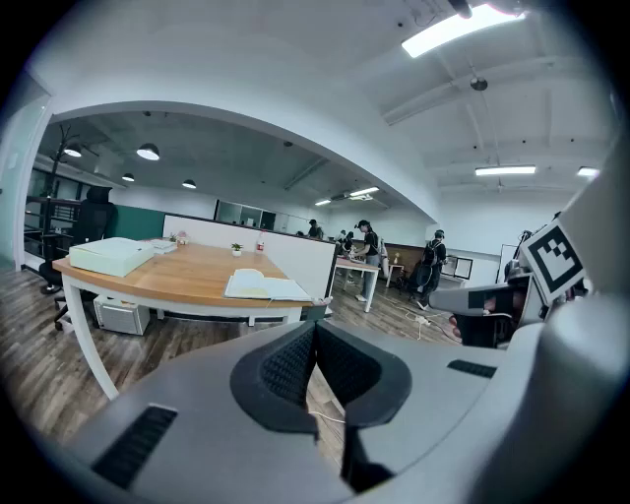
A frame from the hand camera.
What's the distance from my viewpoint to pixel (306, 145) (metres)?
1.613m.
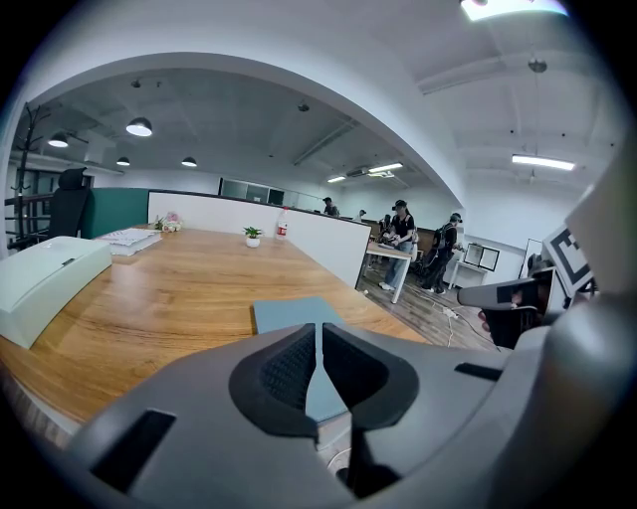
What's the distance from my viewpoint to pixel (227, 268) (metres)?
0.381m.
